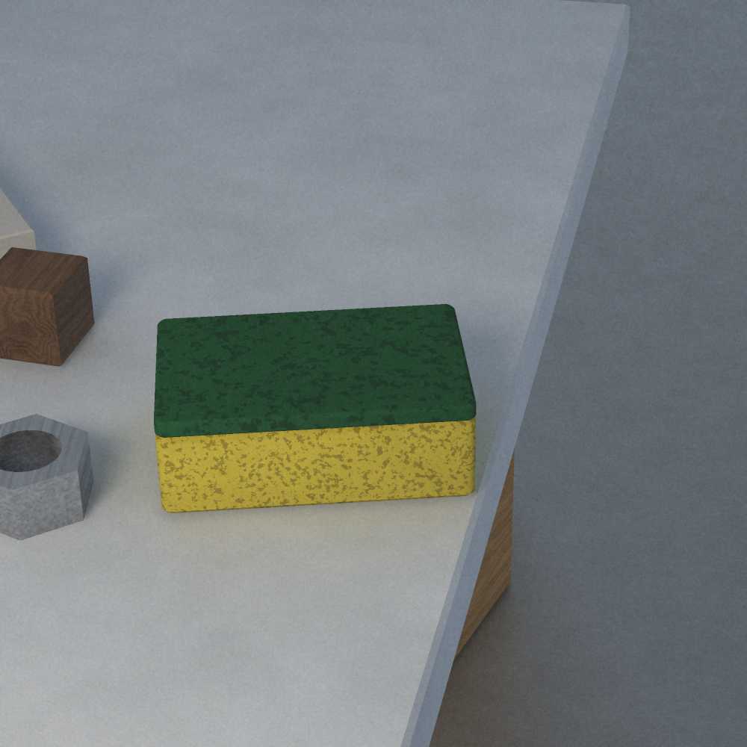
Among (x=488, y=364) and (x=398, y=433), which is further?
(x=488, y=364)

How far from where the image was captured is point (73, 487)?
0.611 metres

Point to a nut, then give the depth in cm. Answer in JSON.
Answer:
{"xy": [42, 476], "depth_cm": 60.6}

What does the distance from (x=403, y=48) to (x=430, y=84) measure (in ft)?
0.158

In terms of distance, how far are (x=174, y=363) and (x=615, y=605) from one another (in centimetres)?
142.1

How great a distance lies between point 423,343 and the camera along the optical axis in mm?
641

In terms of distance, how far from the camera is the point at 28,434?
2.067 feet

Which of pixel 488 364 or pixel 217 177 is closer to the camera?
pixel 488 364

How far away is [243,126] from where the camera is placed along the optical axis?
0.882 metres

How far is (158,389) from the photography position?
0.619 meters

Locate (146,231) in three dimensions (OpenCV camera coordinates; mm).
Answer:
(-96, -60, 794)

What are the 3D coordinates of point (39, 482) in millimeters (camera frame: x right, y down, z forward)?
(-107, 35, 604)

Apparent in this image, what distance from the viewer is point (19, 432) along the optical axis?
629 millimetres

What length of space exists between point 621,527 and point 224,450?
1543mm

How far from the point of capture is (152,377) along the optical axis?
2.279 ft

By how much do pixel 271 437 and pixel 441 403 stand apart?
0.056 metres

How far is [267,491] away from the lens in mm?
619
